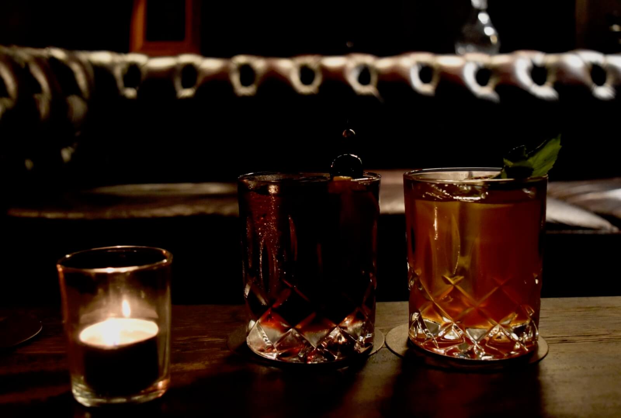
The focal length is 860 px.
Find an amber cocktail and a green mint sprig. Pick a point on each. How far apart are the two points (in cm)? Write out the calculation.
Amber cocktail: at (474, 261), depth ≈ 48.3 cm
Green mint sprig: at (530, 161), depth ≈ 48.4 cm
Difference across the image ≈ 6.5 cm
Depth difference = 48.4 − 48.3 = 0.1 cm
Distance = √(difference across the image² + depth difference²) = √(6.5² + 0.1²) = 6.5 cm
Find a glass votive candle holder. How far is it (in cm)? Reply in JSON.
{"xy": [117, 323], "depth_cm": 44.9}
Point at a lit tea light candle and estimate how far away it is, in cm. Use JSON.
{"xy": [120, 353], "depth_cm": 43.1}
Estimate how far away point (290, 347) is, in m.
0.489
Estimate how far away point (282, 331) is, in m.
0.491
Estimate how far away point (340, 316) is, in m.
0.488
